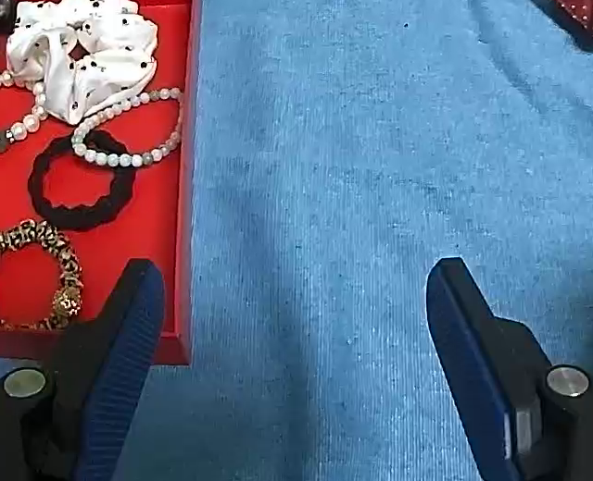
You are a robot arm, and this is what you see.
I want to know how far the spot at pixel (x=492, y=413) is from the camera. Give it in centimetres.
roughly 7.9 cm
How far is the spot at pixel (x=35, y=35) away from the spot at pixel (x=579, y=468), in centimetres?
roughly 29.6 cm
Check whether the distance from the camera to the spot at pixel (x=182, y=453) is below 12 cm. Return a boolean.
false
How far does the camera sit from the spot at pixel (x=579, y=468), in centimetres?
roughly 6.4 cm
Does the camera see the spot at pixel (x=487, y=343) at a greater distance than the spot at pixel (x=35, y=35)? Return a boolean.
false
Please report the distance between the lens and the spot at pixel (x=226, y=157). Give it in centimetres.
roughly 27.9 cm
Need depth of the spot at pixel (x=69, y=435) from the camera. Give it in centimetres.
roughly 7.4 cm
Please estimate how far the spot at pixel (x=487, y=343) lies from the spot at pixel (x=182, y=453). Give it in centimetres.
roughly 15.7 cm
